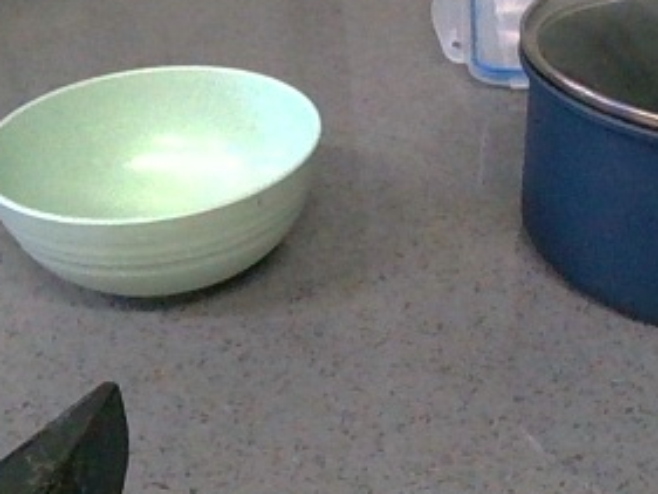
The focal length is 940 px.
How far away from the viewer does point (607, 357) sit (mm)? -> I'd estimate 325 mm.
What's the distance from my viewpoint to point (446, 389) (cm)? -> 31.8 cm, roughly.
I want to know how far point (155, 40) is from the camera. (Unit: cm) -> 61.2 cm from the camera.
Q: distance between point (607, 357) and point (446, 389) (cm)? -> roughly 6.0 cm
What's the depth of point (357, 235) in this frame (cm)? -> It's roughly 40.0 cm from the lens.
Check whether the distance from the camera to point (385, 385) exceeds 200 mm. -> Yes.
